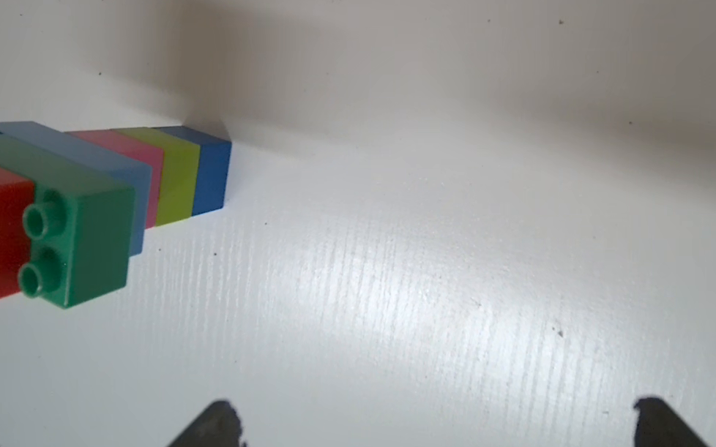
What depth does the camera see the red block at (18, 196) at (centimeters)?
about 15.3 centimeters
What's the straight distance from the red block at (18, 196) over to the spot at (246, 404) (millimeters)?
about 147 millimeters
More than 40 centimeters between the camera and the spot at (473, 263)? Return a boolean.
false
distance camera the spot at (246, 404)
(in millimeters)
about 263 millimeters
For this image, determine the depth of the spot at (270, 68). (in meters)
about 0.221 meters
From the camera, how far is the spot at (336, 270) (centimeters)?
about 22.6 centimeters
